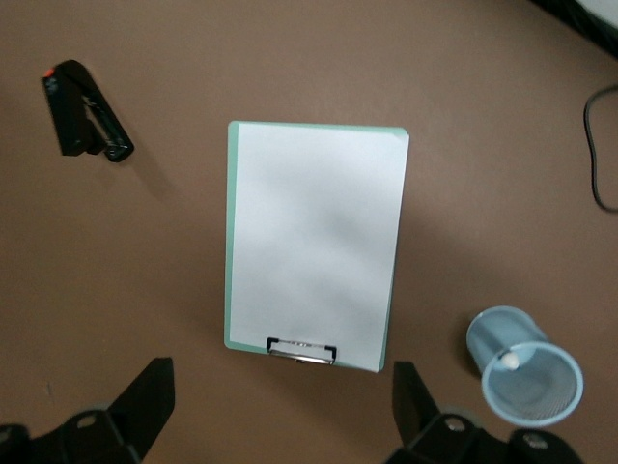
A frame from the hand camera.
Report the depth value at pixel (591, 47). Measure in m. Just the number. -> 0.388
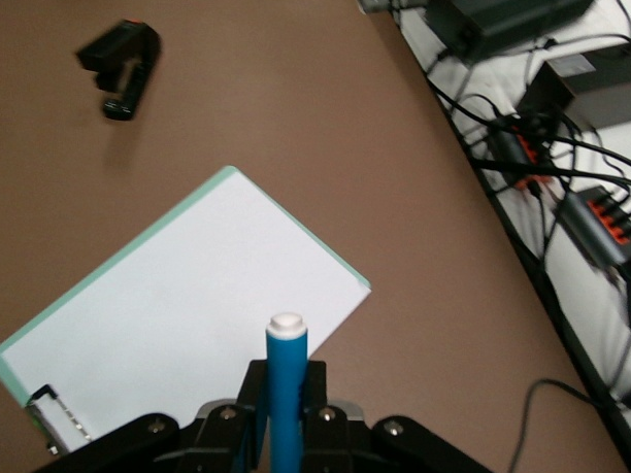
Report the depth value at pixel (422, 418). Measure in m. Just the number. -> 0.371
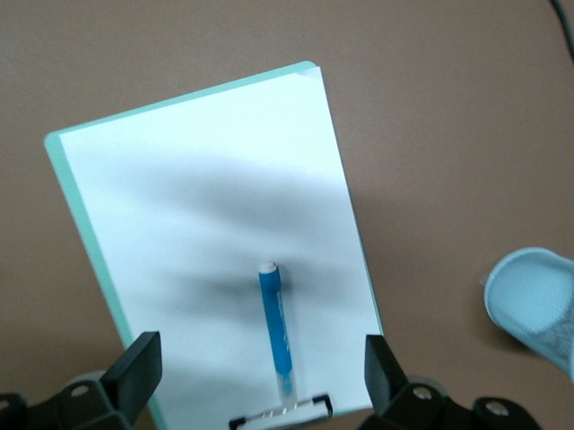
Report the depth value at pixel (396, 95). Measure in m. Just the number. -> 0.280
